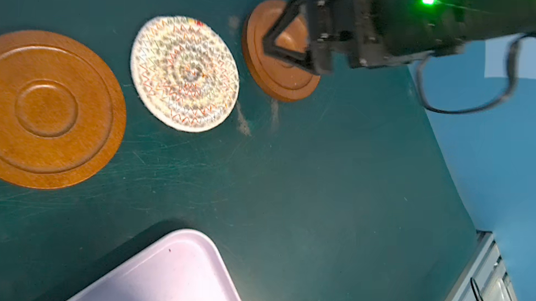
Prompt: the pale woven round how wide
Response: Around 104mm.

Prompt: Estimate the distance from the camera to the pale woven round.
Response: Around 333mm.

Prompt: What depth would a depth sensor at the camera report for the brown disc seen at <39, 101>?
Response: Around 265mm.

